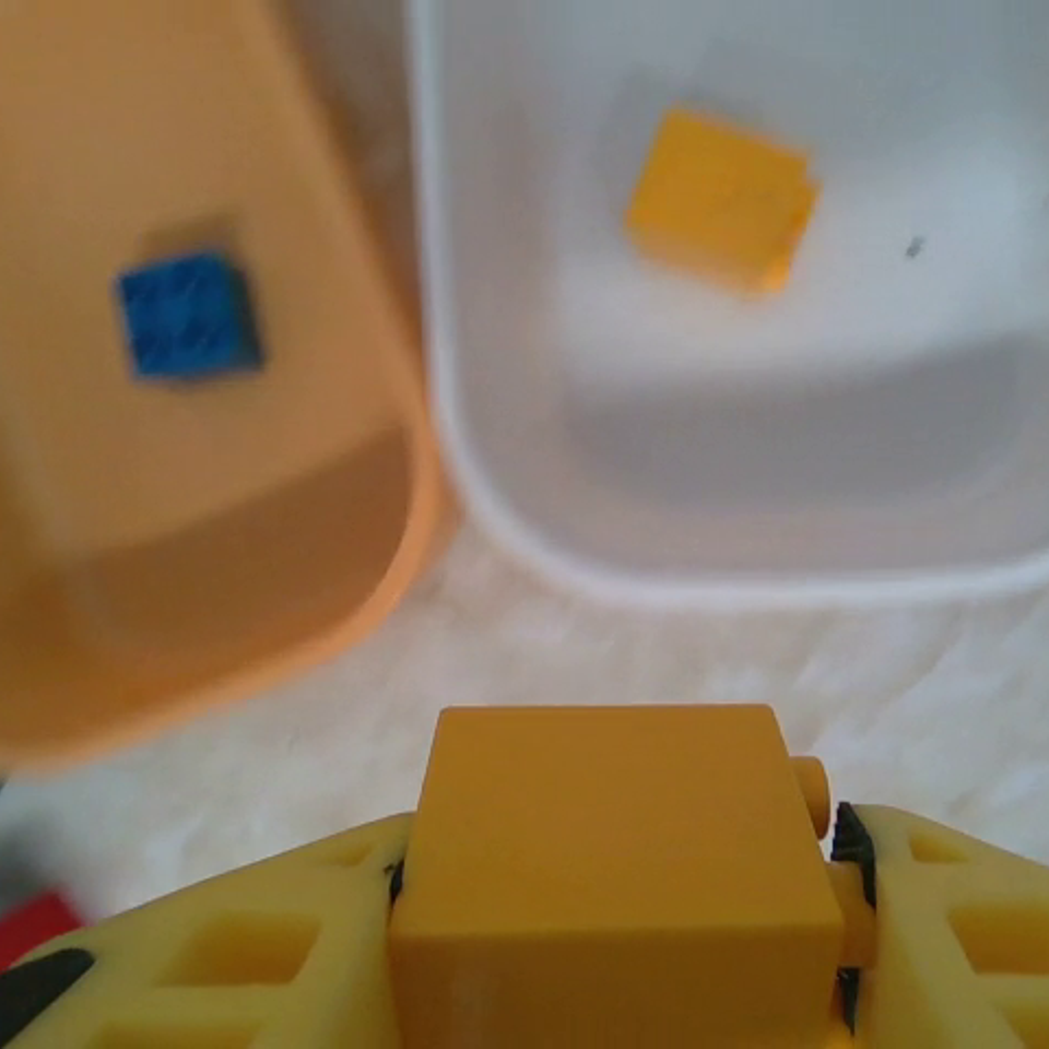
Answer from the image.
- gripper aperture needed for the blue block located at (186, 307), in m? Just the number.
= 0.035
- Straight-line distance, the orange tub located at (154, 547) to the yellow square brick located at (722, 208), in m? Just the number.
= 0.200
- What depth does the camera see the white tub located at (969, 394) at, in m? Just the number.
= 0.238
